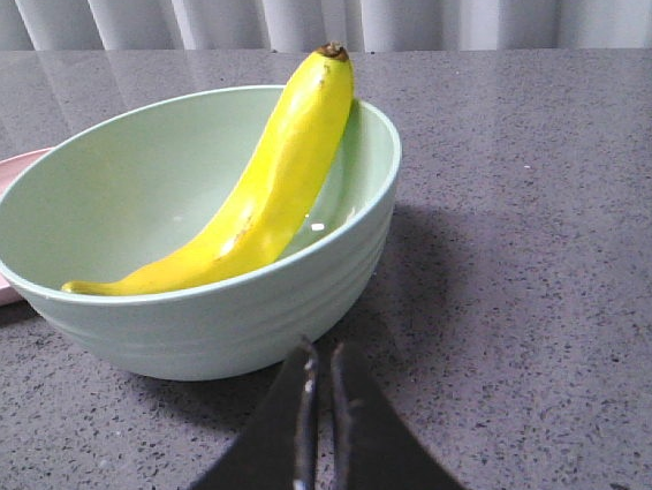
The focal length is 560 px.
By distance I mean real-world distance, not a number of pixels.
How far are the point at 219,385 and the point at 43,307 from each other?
0.326 feet

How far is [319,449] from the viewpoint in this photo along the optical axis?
100 mm

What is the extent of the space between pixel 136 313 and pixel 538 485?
16.6 cm

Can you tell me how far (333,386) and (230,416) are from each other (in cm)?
18.9

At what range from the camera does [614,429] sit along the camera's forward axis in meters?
0.240

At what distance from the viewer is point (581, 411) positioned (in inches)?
9.79

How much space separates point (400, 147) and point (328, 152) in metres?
0.060

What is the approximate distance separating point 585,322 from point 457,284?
0.220ft

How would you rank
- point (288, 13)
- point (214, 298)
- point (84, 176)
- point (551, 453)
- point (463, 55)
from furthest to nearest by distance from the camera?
point (288, 13) → point (463, 55) → point (84, 176) → point (551, 453) → point (214, 298)

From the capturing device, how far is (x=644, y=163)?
0.399 metres

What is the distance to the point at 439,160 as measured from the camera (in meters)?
0.440

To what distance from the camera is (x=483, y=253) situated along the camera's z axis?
342 millimetres

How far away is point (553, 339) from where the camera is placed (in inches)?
11.10

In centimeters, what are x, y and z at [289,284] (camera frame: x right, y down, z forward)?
(-1.4, 1.5, 21.0)

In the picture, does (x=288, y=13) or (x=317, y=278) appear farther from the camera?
(x=288, y=13)

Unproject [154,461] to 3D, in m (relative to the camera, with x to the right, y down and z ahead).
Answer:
(-0.076, 0.096, 0.253)

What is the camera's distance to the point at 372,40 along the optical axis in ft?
2.174

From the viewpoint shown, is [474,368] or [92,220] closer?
[474,368]

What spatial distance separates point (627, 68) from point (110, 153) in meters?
0.467

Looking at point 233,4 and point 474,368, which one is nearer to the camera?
point 474,368

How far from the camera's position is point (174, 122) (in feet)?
1.154

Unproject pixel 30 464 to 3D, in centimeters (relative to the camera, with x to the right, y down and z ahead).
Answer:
(-13.6, 10.0, 26.1)

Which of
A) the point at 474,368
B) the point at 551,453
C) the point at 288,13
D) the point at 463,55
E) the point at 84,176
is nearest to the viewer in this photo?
the point at 551,453
